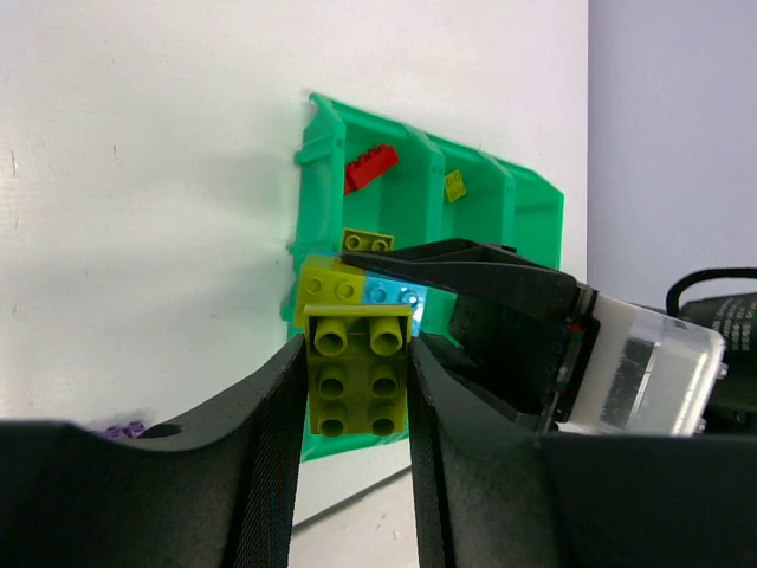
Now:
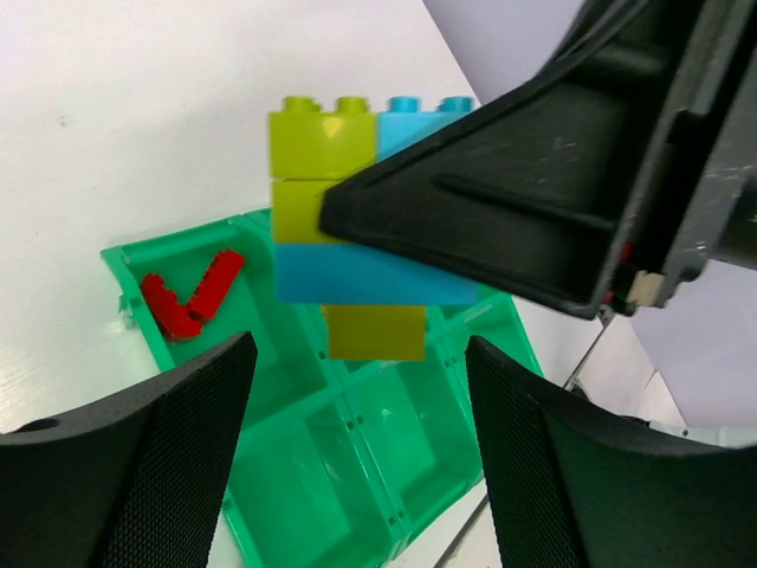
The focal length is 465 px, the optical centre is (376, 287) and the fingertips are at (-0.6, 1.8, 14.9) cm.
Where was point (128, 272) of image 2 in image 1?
[340, 120]
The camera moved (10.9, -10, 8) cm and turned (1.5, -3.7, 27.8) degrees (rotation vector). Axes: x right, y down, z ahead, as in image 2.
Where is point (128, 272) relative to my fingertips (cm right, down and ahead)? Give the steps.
In image 1: (340, 120)
Lens distortion: small
Corrected for the turn = (340, 120) rotated by (-1.5, 3.7, -27.8) degrees = (300, 163)
Parallax in x = 300 − 128 = 172 px
Pixels from centre = 300 − 376 = -76 px
Depth = (focal length × move right − pixels from centre × move ahead) ÷ parallax = (465 × 10.9 − (-76) × 8) ÷ 172 = (5068.5 − (-608)) ÷ 172 = 5676.5 ÷ 172 = 33.0 cm
Right of the camera ≈ -17.8 cm
Down from the camera ≈ -1.0 cm
From the fingertips = (right, down, depth) − fingertips = (-17.8, -1.0, 33.0) − (-0.6, 1.8, 14.9) = (-17.2, -2.8, 18.1) cm
Between the fingers? no
